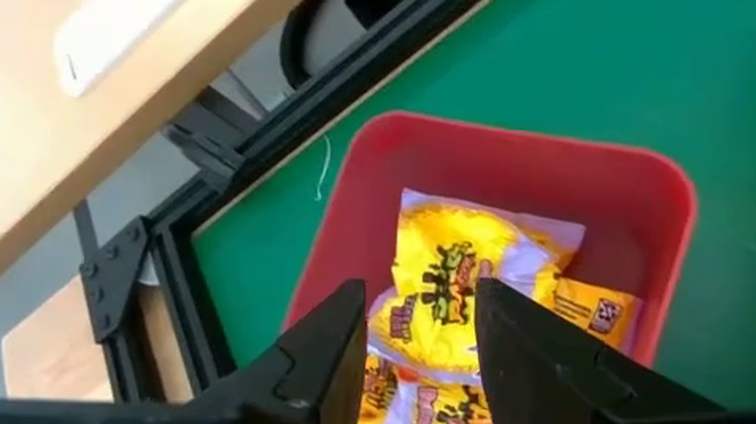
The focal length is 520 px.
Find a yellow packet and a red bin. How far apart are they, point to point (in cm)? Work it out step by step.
Yellow packet: at (601, 308), depth ≈ 18.2 cm
Red bin: at (604, 186), depth ≈ 18.9 cm
Difference across the image ≈ 4.4 cm
Depth difference = 18.9 - 18.2 = 0.7 cm
Distance = √(difference across the image² + depth difference²) = √(4.4² + 0.7²) = 4.5 cm
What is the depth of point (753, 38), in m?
0.22
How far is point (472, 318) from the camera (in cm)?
19.2
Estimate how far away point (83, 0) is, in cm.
44.5
